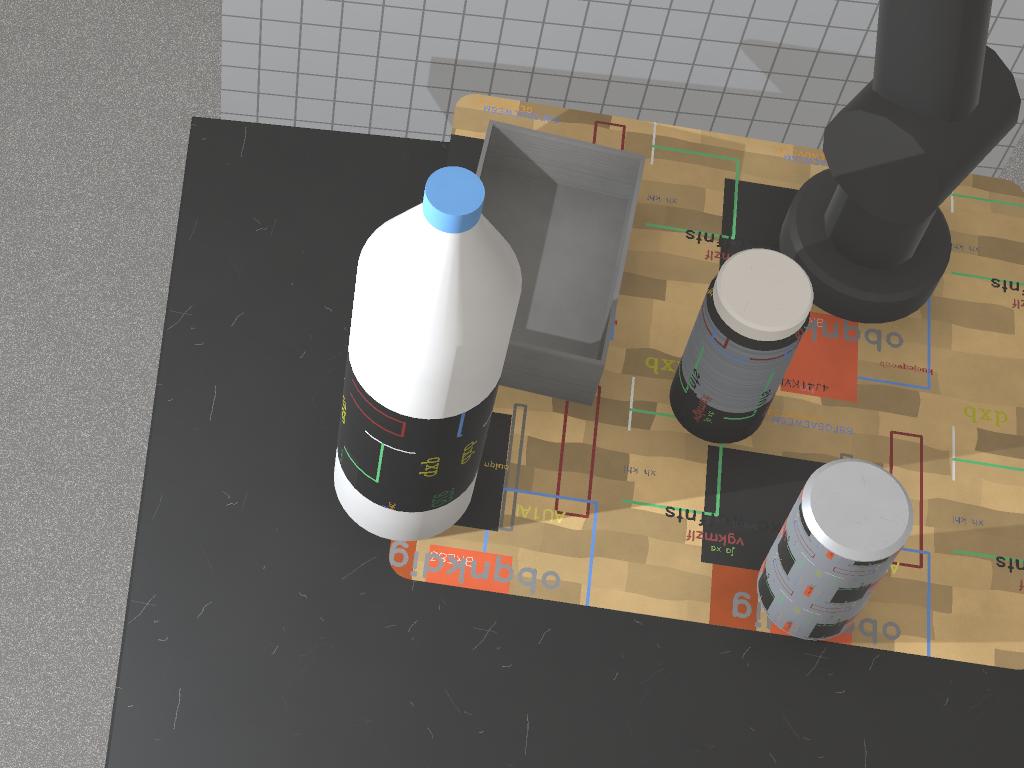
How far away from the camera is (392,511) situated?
1260 mm

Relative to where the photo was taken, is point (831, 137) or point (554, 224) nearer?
point (831, 137)

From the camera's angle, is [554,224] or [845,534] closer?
[845,534]

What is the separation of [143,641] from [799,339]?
0.430m

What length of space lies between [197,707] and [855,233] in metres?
0.522

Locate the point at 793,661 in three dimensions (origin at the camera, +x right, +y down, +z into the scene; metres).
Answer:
(0.172, 0.170, 1.286)

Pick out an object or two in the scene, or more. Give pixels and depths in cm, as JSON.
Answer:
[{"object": "bin", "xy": [560, 251], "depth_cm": 141.2}, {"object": "bottle", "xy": [424, 361], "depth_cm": 110.7}]

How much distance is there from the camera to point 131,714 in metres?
1.216

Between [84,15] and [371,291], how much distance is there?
5.494 feet

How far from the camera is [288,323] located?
136.1 centimetres

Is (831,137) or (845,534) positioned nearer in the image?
(845,534)

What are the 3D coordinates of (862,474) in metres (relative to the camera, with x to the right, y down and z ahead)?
(0.203, 0.052, 1.216)

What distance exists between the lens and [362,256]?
1112 millimetres

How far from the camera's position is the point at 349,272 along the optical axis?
1387 mm

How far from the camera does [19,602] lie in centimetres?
224.6

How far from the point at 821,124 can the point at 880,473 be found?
79.9cm

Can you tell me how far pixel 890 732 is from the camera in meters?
1.271

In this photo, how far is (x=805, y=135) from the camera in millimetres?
1973
